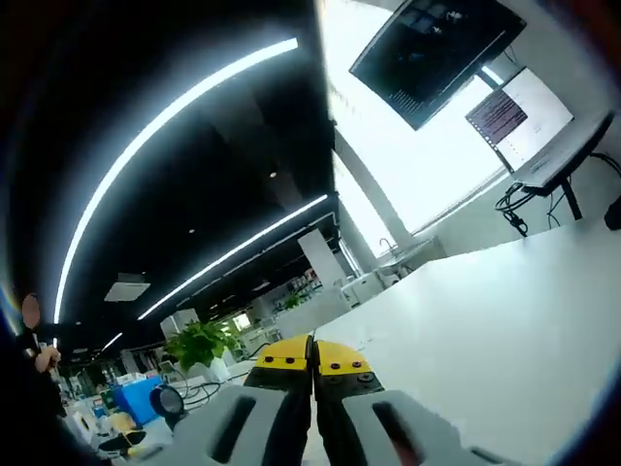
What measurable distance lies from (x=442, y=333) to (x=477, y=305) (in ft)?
0.286

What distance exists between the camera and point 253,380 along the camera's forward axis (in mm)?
63

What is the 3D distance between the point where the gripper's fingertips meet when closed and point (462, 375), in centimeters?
18.8

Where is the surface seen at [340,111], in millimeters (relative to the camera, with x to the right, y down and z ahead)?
(212, -1534, 2120)

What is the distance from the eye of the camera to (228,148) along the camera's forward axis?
2083 millimetres

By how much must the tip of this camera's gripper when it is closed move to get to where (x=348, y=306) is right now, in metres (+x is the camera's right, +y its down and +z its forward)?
(0.136, 0.317, 0.967)

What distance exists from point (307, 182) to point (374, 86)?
3123 millimetres

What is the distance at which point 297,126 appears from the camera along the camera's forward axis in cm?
234.8

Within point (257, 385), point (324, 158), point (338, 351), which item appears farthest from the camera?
point (324, 158)

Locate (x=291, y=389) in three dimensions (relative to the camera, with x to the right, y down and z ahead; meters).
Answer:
(-0.011, 0.056, 0.061)

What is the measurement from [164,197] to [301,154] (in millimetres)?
2050

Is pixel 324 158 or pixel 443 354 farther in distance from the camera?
pixel 324 158

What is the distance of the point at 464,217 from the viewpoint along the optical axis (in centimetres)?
111.1

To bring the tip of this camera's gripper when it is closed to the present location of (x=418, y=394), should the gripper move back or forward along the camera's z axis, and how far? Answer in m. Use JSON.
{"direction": "forward", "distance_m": 0.048}

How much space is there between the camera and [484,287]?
0.322 m

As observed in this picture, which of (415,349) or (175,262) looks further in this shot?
(175,262)

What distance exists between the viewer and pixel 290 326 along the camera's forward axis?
111.9 centimetres

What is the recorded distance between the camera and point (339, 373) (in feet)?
0.233

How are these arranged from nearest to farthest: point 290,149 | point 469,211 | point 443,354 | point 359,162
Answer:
point 443,354
point 469,211
point 359,162
point 290,149

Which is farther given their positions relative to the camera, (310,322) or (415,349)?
(310,322)

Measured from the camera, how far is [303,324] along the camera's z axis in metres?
1.107

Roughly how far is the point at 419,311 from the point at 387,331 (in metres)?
0.097

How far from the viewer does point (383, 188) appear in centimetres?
213.6

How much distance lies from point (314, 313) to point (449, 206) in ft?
3.756

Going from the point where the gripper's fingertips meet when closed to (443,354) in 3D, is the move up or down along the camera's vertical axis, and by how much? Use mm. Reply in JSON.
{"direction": "down", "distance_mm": 114}

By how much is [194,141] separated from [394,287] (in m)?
2.290

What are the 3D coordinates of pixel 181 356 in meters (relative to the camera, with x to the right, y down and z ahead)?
(-0.582, 0.488, 0.599)
